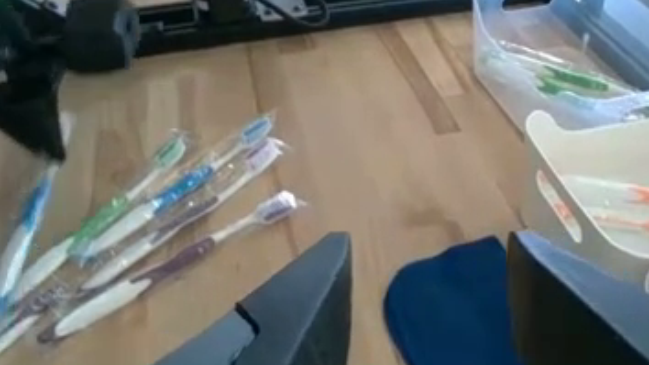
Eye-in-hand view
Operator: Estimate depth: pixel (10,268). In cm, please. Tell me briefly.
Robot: Pixel (10,268) sits 42.6 centimetres from the camera.
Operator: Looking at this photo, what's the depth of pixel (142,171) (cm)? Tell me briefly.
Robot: Pixel (142,171) appears at a camera distance of 49.6 centimetres.
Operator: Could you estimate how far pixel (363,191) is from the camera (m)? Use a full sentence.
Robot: In this image, the depth of pixel (363,191) is roughly 0.463 metres.
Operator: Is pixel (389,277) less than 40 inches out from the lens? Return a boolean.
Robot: True
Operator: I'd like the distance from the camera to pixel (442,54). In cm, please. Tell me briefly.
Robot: The camera sees pixel (442,54) at a depth of 60.3 centimetres.
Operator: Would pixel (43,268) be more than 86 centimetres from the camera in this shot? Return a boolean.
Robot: False
